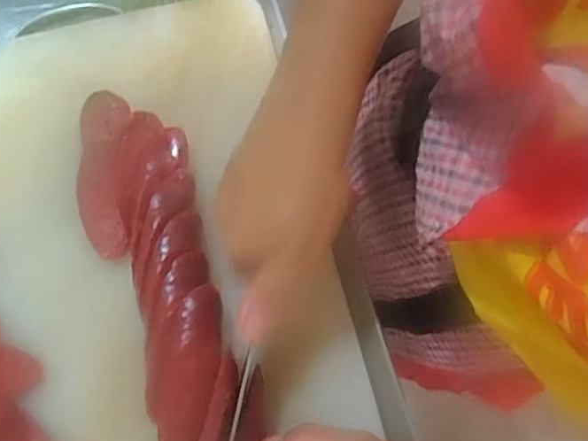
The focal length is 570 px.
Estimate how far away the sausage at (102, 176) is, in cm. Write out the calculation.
Edges: (106, 90), (101, 256)
True size ≈ 11.2 cm
Apparent size = √((106 - 101)² + (256 - 90)²) = 166 px
Depth = focal length × true size / apparent size = 570 × 11.2 / 166 = 38.5 cm
